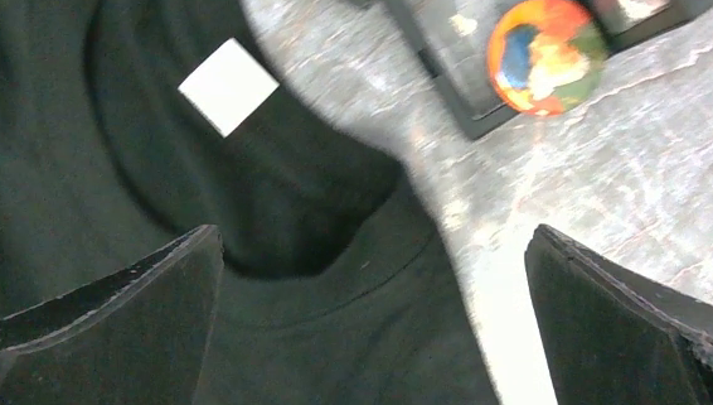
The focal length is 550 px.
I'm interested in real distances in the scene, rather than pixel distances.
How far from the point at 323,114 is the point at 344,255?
5.7 centimetres

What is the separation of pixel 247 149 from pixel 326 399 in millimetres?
107

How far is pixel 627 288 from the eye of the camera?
0.10 m

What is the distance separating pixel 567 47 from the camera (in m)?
0.20

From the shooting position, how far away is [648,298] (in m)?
0.09

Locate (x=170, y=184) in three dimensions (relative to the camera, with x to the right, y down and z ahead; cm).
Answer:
(-7.6, -0.7, 22.5)

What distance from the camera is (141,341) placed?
0.10 m

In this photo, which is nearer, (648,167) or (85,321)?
(85,321)

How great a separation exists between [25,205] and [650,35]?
24.4 centimetres

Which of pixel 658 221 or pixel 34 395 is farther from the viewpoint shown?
pixel 658 221

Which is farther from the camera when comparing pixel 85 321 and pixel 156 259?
pixel 156 259

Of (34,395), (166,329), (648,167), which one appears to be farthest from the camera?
(648,167)

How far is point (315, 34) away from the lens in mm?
217

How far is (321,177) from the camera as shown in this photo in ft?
0.72

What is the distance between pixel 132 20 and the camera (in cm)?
21.2

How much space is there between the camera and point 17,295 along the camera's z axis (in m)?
0.24

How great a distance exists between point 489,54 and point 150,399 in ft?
0.51

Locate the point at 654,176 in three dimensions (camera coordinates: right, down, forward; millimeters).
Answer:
(119, -11, 212)

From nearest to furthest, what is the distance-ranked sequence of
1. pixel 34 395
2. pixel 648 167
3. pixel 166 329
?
pixel 34 395
pixel 166 329
pixel 648 167

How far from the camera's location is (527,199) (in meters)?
0.22

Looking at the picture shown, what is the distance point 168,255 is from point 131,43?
12.7 centimetres

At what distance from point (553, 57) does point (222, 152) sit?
0.436ft

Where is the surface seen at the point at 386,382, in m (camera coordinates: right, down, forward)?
(0.012, 0.073, 0.225)
